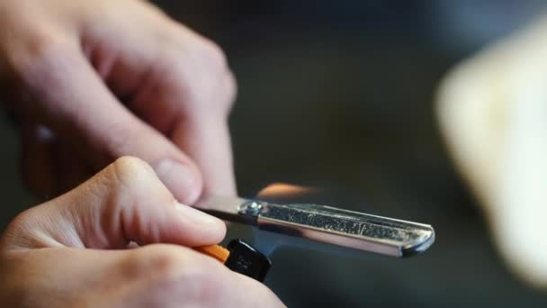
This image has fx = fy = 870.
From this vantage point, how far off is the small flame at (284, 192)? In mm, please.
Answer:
About 271 mm
